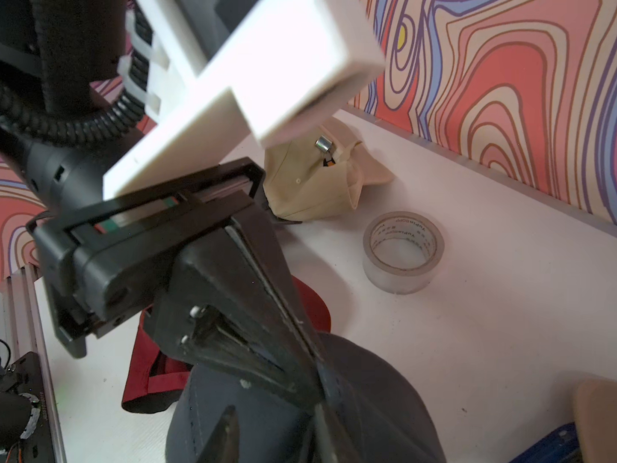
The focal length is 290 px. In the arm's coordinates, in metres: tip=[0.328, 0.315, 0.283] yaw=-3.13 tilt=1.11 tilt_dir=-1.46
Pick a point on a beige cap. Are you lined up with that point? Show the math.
Beige cap: pixel (311, 189)
Where the gripper would land if lowered vertically: (295, 434)
Error right in the image: about 0.009 m
Error up in the image: about 0.296 m
Image right, in the arm's axes = (cos(yaw), sin(yaw)) = (cos(-3.13), sin(-3.13)) = (-1.000, -0.012)
Image up, in the arm's axes = (-sin(yaw), cos(yaw)) = (0.012, -1.000)
Move = error right * image right + error up * image up = 0.009 * (-1.000, -0.012) + 0.296 * (0.012, -1.000) = (-0.005, -0.296) m
Goal = tip + move = (0.328, 0.315) + (-0.005, -0.296) = (0.323, 0.019) m
Length of the move = sqrt((-0.005)^2 + (-0.296)^2) = 0.296 m
Lined up (within 0.02 m)? 0.296 >= 0.02, so no
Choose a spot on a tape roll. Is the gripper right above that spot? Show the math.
Tape roll: pixel (411, 227)
Where the gripper would land if lowered vertically: (295, 434)
Error right in the image: about 0.143 m
Error up in the image: about 0.257 m
Image right, in the arm's axes = (cos(yaw), sin(yaw)) = (cos(-3.13), sin(-3.13)) = (-1.000, -0.012)
Image up, in the arm's axes = (-sin(yaw), cos(yaw)) = (0.012, -1.000)
Move = error right * image right + error up * image up = 0.143 * (-1.000, -0.012) + 0.257 * (0.012, -1.000) = (-0.140, -0.259) m
Goal = tip + move = (0.328, 0.315) + (-0.140, -0.259) = (0.188, 0.056) m
Length of the move = sqrt((-0.140)^2 + (-0.259)^2) = 0.294 m
Lined up (within 0.02 m)? 0.294 >= 0.02, so no
